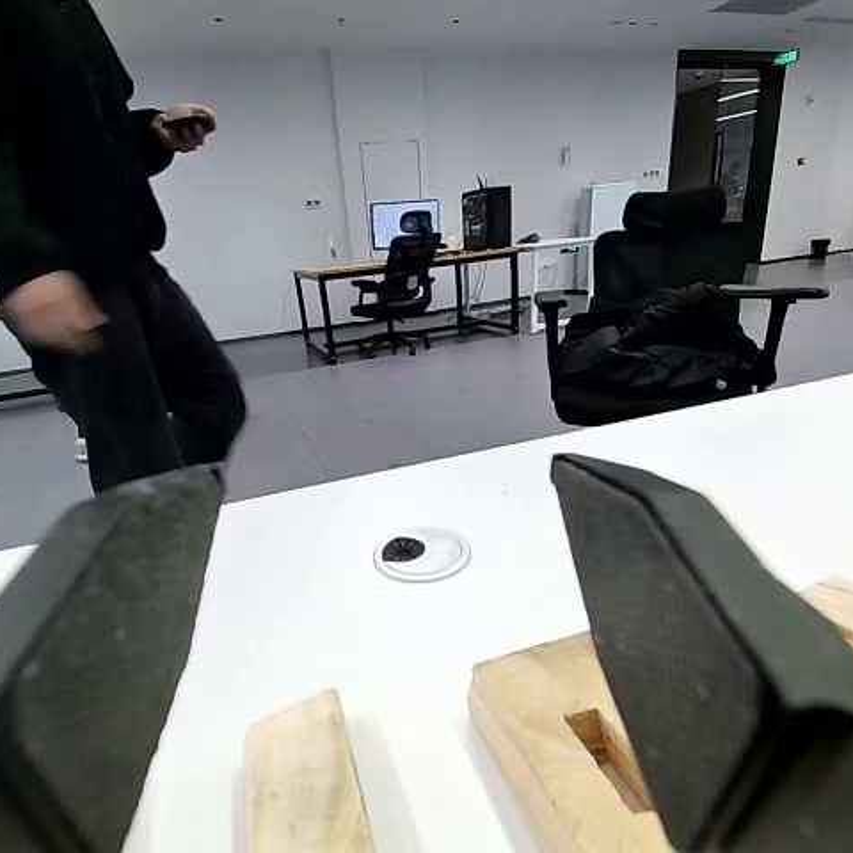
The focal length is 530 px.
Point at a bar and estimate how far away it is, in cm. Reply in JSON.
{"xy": [304, 782], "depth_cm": 19.7}
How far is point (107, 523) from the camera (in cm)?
6.6
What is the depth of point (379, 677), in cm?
25.4
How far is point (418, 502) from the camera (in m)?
0.411
